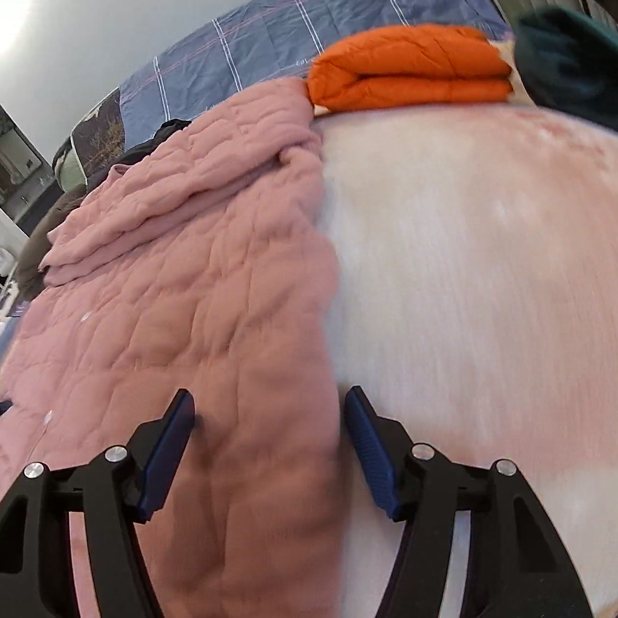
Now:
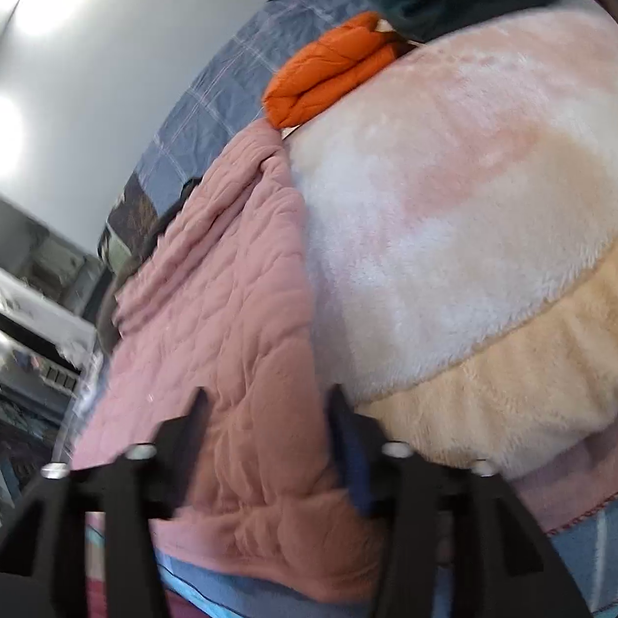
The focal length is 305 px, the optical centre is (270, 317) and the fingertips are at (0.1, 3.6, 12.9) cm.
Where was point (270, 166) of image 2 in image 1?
[295, 160]
